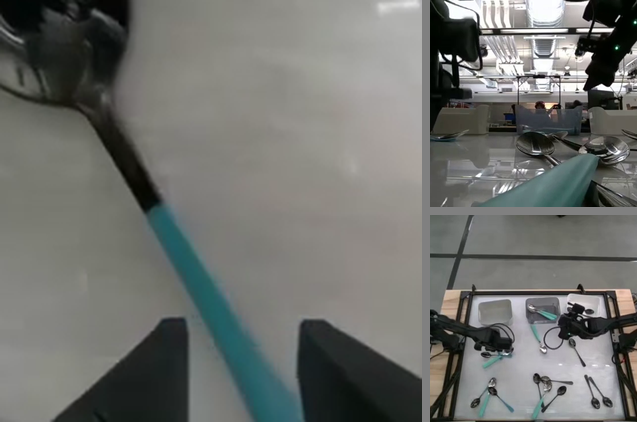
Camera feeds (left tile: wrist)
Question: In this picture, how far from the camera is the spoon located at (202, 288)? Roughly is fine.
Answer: 13 cm

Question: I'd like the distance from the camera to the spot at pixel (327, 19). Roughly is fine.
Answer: 13 cm

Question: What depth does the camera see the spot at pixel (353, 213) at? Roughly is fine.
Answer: 13 cm

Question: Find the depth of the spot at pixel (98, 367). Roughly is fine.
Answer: 14 cm

